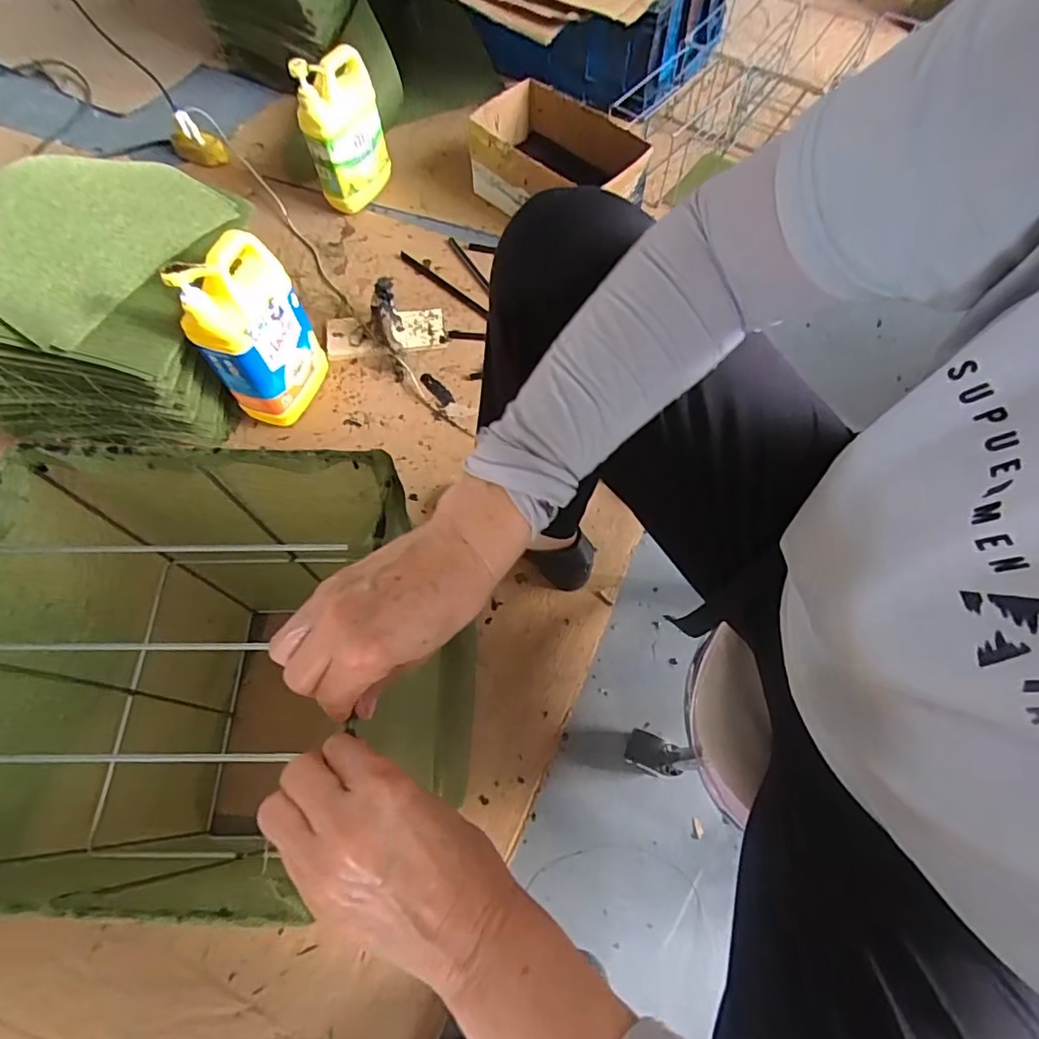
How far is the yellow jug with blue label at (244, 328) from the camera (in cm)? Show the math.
Edge pixels: (205, 257), (307, 409)
Physical span ≈ 25.3 cm
Span in pixels = sqrt((307 - 205)^2 + (409 - 257)^2) = 183 px
Focal length ≈ 560 px
Distance = focal length * physical span / span in pixels = 560 * 25.3 / 183 = 77.4 cm
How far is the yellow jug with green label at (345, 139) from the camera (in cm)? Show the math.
Edge pixels: (321, 58), (366, 207)
Physical span ≈ 27.0 cm
Span in pixels = sqrt((366 - 321)^2 + (207 - 58)^2) = 156 px
Distance = focal length * physical span / span in pixels = 560 * 27.0 / 156 = 96.9 cm
